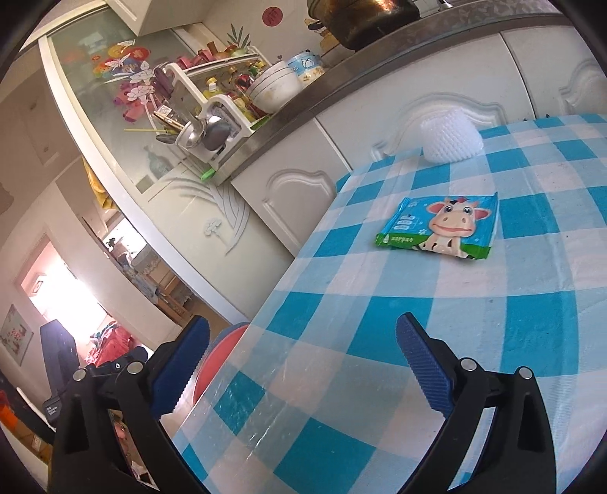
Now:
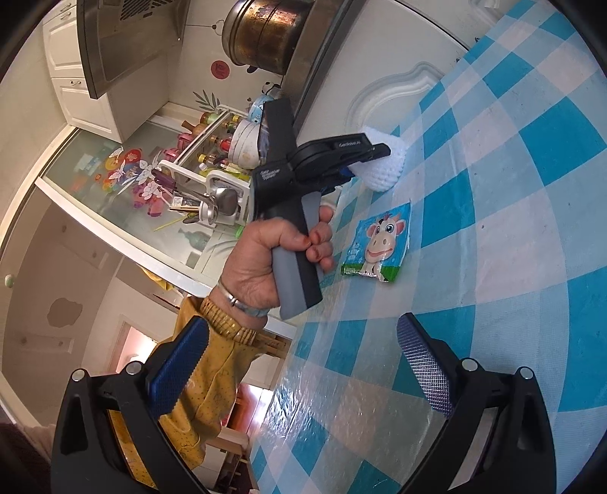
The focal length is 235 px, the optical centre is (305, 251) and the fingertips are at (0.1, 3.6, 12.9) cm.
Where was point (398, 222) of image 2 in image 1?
[477, 209]
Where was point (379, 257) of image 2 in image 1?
[457, 233]
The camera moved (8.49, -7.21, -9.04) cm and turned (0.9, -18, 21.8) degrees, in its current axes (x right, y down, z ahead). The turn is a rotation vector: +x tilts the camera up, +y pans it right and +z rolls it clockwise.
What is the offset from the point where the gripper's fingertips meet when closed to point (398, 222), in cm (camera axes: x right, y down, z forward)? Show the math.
Match in image 1: (477, 209)
Lens distortion: too large to triangulate
Depth ≈ 20.2 cm
Right of the camera ≈ 8.5 cm
Down from the camera ≈ -2.6 cm
From the fingertips = (right, down, depth) - fingertips = (8.5, -2.6, 20.2) - (0.1, 3.6, 12.9) = (8.4, -6.2, 7.3) cm
Would the fingertips close on that exact spot? no
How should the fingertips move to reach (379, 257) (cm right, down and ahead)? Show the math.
Match in image 1: (457, 233)
Lens distortion: too large to triangulate
Depth ≈ 20.8 cm
Right of the camera ≈ 6.8 cm
Down from the camera ≈ 0.6 cm
From the fingertips = (right, down, depth) - fingertips = (6.8, 0.6, 20.8) - (0.1, 3.6, 12.9) = (6.7, -3.0, 7.9) cm
Would the fingertips close on that exact spot? no
